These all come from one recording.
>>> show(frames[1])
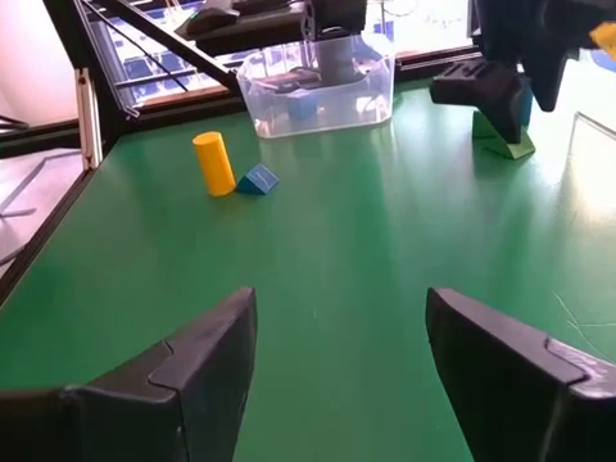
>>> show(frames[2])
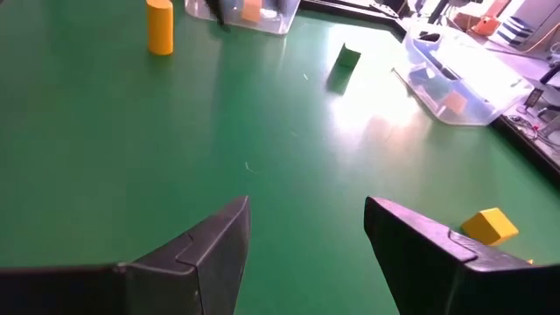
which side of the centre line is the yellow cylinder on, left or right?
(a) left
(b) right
a
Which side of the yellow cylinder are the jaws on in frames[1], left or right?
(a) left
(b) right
b
